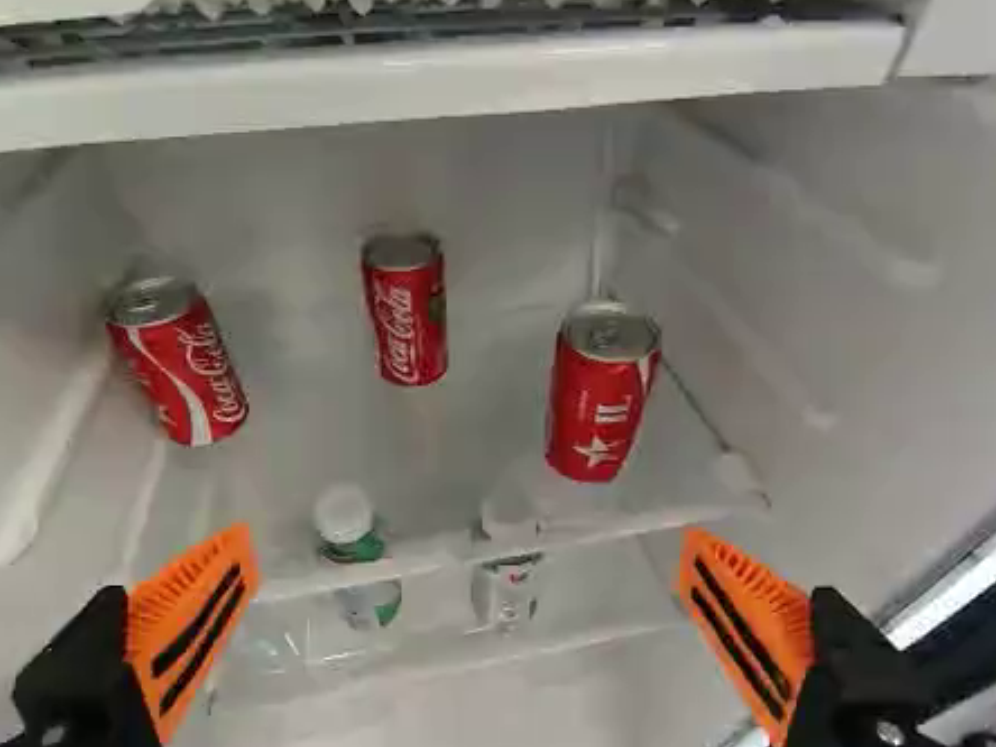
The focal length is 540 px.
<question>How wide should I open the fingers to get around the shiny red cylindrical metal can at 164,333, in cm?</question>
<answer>5.6 centimeters</answer>
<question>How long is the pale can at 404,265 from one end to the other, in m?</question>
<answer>0.108 meters</answer>
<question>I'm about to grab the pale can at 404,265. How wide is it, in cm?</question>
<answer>5.4 centimeters</answer>
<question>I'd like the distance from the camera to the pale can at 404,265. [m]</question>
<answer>0.351 meters</answer>
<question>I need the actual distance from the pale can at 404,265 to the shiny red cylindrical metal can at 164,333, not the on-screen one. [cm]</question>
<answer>15.0 centimeters</answer>
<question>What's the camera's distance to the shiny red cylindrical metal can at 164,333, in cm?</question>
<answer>31.4 centimeters</answer>
